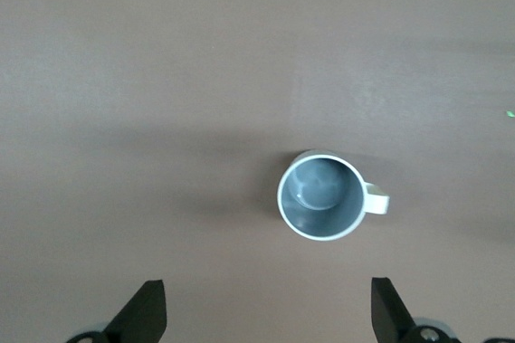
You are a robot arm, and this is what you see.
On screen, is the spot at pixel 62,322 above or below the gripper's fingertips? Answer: below
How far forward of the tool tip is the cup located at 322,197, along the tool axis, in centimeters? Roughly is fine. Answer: 25 centimetres
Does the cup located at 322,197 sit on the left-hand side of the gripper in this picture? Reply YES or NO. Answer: NO
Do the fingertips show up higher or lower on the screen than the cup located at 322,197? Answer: lower
